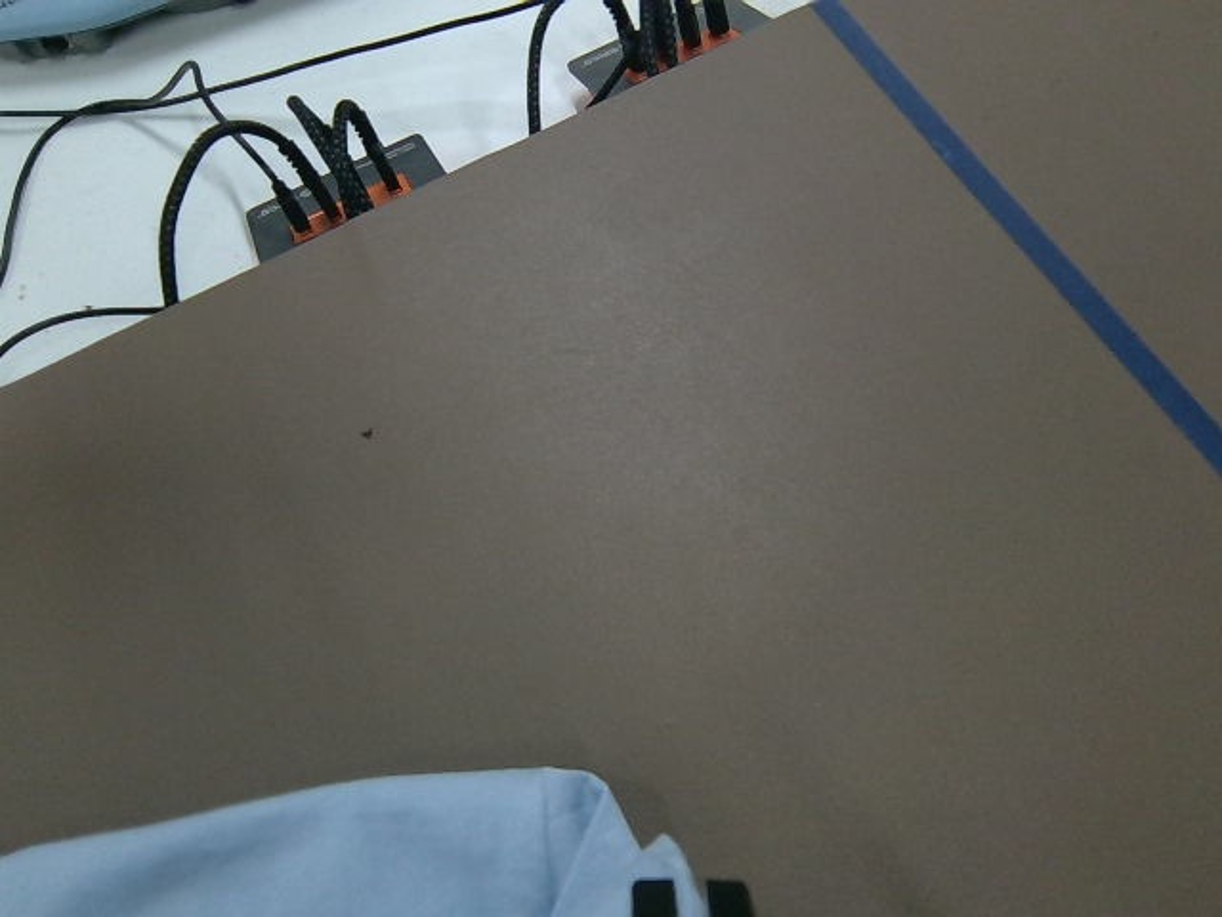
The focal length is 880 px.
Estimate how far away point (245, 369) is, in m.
0.290
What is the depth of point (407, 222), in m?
0.310
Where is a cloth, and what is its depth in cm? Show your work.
Pixel: (499, 841)
Edges: (52, 843), (673, 843)
Apparent size = 673 − 52 = 621 px
Physical size ≈ 16.5 cm
Depth = focal length × physical size / apparent size = 880 × 16.5 / 621 = 23.4 cm
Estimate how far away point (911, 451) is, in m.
0.260
